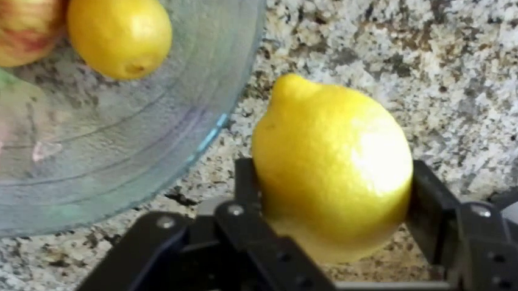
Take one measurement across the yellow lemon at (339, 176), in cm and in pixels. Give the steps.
Physical span ≈ 5.6 cm
Edge pixels: (252, 154), (409, 195)
Apparent span = √((409 − 252)² + (195 − 154)²) = 162 px
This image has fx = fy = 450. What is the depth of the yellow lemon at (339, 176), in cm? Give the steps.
Depth = focal length × physical span ÷ apparent span = 450 × 5.6 ÷ 162 = 15.6 cm
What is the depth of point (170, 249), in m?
0.107
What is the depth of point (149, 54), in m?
0.251
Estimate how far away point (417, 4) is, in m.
0.318
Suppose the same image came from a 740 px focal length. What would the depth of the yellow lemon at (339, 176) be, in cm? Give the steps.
Depth = focal length × physical span ÷ apparent span = 740 × 5.6 ÷ 162 = 25.6 cm
